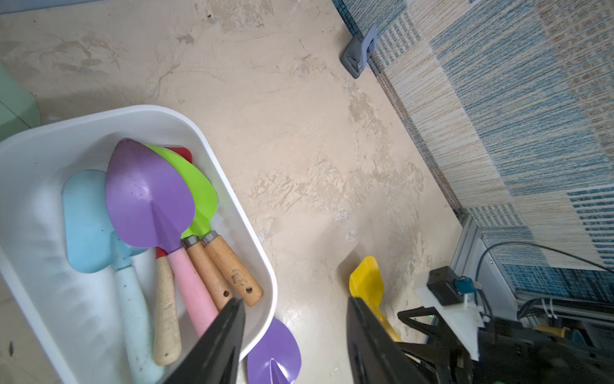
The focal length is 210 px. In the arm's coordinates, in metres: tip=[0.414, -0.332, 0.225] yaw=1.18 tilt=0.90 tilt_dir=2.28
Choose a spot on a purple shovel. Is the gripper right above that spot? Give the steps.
Purple shovel: pixel (150, 202)
Spot straight below the gripper: (222, 278)
Gap right in the image ≈ -0.077 m
Gap up in the image ≈ 0.070 m
Image right, in the arm's axes = (cos(yaw), sin(yaw)) = (cos(1.18), sin(1.18)) = (0.381, 0.925)
Image up, in the arm's axes = (-sin(yaw), cos(yaw)) = (-0.925, 0.381)
Move = gap right * image right + gap up * image up = -0.077 * (0.381, 0.925) + 0.070 * (-0.925, 0.381) = (-0.094, -0.045) m
New position = tip + move = (0.414, -0.332) + (-0.094, -0.045) = (0.320, -0.377) m
Distance to move = sqrt((-0.094)^2 + (-0.045)^2) = 0.104 m
Lined up (within 0.02 m)? 0.104 >= 0.02, so no
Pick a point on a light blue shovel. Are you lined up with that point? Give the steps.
Light blue shovel: pixel (97, 250)
Spot straight below the gripper: (222, 278)
Gap right in the image ≈ -0.116 m
Gap up in the image ≈ 0.028 m
Image right, in the arm's axes = (cos(yaw), sin(yaw)) = (cos(1.18), sin(1.18)) = (0.381, 0.925)
Image up, in the arm's axes = (-sin(yaw), cos(yaw)) = (-0.925, 0.381)
Move = gap right * image right + gap up * image up = -0.116 * (0.381, 0.925) + 0.028 * (-0.925, 0.381) = (-0.070, -0.097) m
New position = tip + move = (0.414, -0.332) + (-0.070, -0.097) = (0.344, -0.429) m
Distance to move = sqrt((-0.070)^2 + (-0.097)^2) = 0.120 m
Lined up (within 0.02 m)? 0.120 >= 0.02, so no
